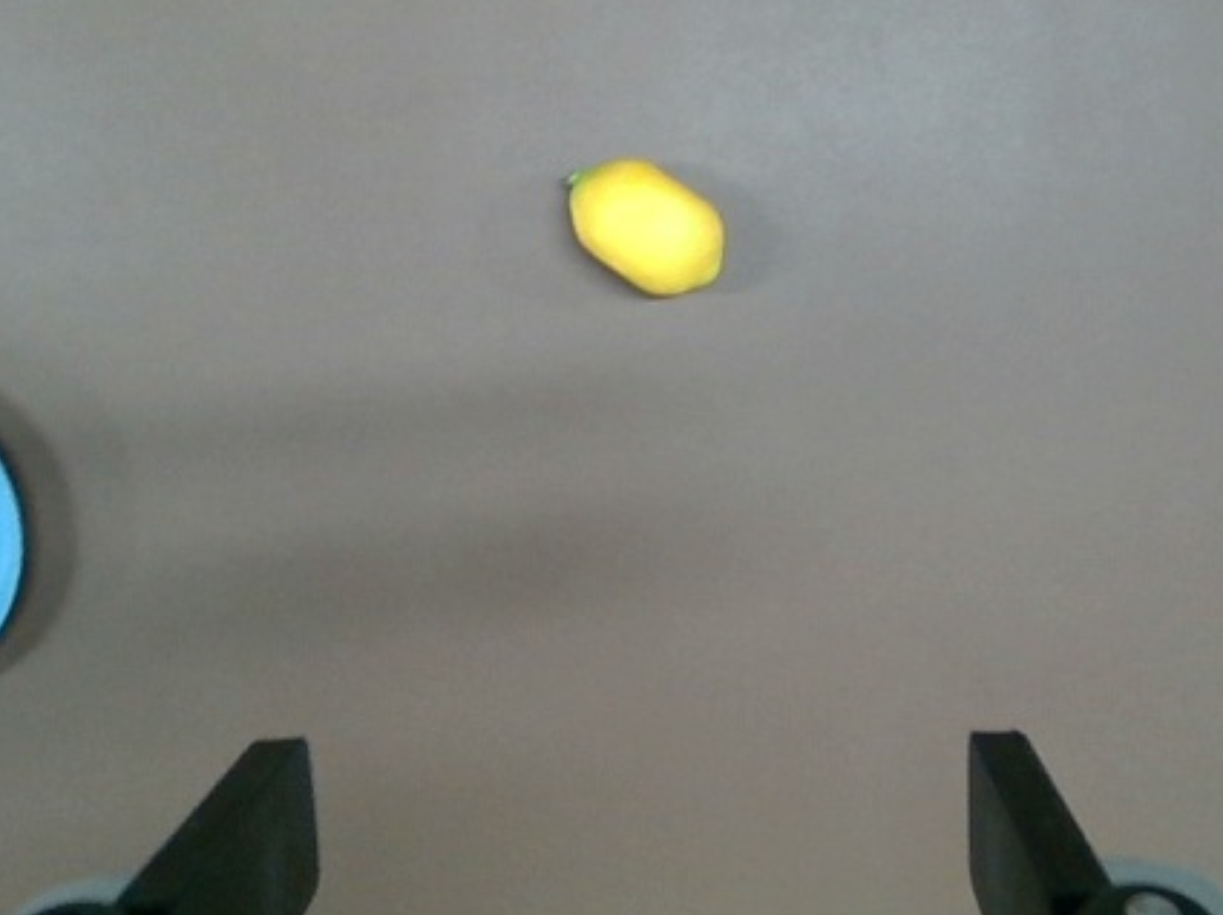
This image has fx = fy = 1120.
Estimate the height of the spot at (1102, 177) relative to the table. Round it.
Around 0 centimeters.
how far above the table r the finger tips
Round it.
Around 47 centimeters.
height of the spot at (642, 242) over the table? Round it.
Around 6 centimeters.
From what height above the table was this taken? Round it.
Around 62 centimeters.
